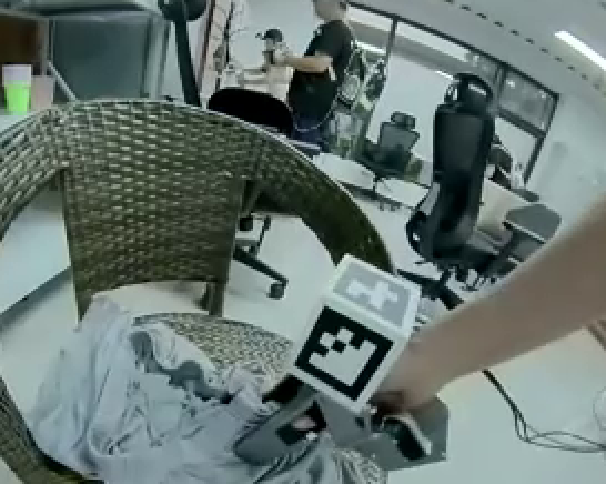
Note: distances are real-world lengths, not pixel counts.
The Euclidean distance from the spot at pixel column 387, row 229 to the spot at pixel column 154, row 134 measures 3361 millimeters.
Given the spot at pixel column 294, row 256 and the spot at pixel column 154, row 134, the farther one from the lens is the spot at pixel column 294, row 256.
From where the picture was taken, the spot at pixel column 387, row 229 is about 3642 millimeters away.
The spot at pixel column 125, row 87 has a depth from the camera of 1336 millimeters.
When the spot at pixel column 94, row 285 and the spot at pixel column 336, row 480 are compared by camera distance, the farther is the spot at pixel column 94, row 285.
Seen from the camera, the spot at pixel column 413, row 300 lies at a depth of 258 millimeters.
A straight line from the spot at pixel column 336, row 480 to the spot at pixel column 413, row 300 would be 177 millimeters long.
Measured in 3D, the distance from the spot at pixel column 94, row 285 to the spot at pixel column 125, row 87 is 1295 millimeters.
